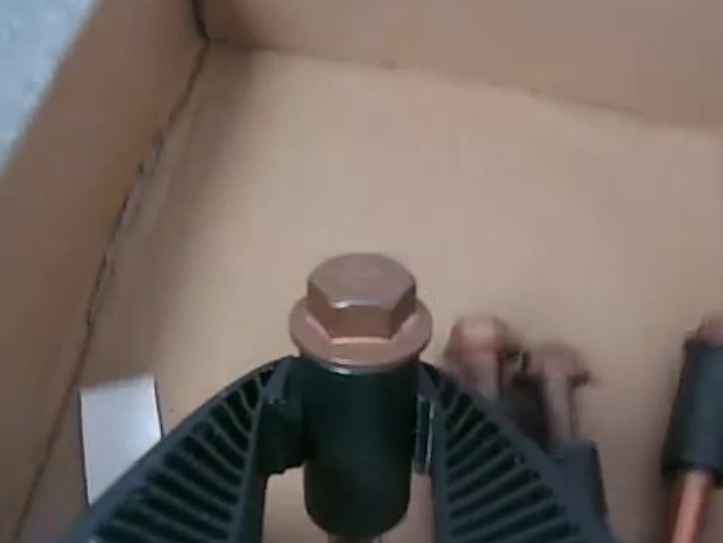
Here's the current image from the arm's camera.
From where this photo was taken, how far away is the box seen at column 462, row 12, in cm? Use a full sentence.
The box seen at column 462, row 12 is at a depth of 22.7 centimetres.
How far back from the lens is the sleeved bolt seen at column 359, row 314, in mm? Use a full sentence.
Relative to the camera, the sleeved bolt seen at column 359, row 314 sits at a depth of 107 millimetres.
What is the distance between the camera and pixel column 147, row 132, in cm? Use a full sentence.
The range from the camera to pixel column 147, row 132 is 21.6 centimetres.
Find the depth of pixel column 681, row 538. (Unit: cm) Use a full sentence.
The distance between the lens and pixel column 681, row 538 is 17.9 centimetres.
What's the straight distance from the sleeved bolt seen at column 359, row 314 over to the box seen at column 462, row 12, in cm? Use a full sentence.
The direct distance between the sleeved bolt seen at column 359, row 314 and the box seen at column 462, row 12 works out to 15.2 centimetres.
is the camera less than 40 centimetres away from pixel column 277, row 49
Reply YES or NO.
YES.
